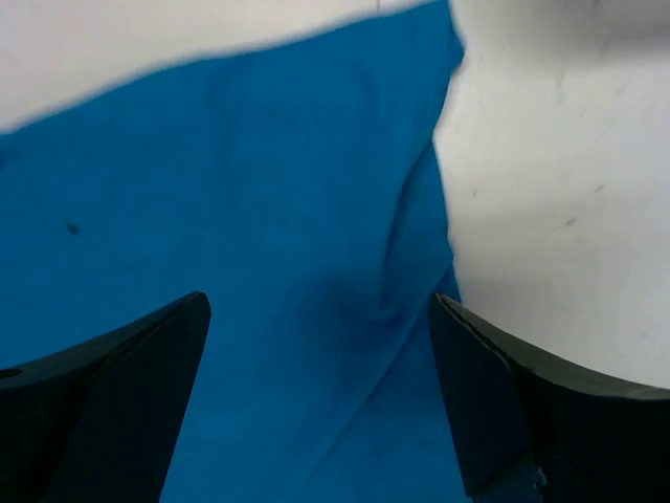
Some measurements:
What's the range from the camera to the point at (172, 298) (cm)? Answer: 25.9 centimetres.
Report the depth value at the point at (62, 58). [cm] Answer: 24.1 centimetres.
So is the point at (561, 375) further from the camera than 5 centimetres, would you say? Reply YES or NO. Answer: YES.
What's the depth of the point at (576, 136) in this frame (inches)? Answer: 8.2 inches.
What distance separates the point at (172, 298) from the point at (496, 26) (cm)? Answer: 23.9 centimetres.
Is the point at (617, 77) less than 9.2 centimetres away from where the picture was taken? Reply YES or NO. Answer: NO.
